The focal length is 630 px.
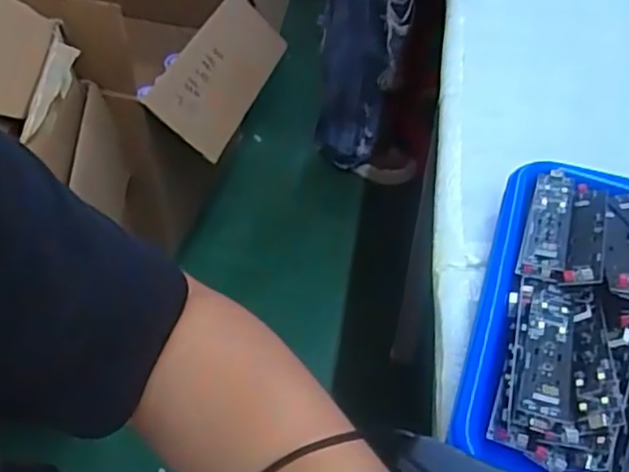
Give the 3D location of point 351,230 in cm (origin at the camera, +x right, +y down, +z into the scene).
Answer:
(10.1, -1.4, 171.8)

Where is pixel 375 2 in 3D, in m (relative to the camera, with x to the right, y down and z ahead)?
(0.120, -0.460, 1.250)

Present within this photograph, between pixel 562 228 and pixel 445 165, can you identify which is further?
pixel 445 165

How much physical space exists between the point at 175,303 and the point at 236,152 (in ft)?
4.84

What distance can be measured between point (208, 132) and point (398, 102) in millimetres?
658

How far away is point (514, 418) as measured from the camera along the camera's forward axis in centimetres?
31.2

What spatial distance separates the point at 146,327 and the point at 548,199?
0.27 m

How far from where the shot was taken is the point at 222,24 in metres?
1.35

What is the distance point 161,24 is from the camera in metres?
1.49

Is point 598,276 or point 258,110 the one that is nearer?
point 598,276

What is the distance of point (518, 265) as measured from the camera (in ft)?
1.25

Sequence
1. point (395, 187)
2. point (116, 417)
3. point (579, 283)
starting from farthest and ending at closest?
1. point (395, 187)
2. point (579, 283)
3. point (116, 417)

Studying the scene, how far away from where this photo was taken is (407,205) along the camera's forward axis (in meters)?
1.61

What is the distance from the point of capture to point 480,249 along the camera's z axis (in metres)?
0.45

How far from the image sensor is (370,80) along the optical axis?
1422 millimetres

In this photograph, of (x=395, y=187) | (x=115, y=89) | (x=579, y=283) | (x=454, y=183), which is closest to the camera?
(x=579, y=283)

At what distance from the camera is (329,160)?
1657mm

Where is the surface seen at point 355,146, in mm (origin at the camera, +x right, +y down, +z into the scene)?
(104, -225, 1591)

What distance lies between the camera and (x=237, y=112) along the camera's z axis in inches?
49.29

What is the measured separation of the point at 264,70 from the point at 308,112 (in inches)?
11.68

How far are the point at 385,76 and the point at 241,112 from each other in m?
0.34

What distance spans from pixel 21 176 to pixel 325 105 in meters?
1.36

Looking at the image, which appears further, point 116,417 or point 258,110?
point 258,110
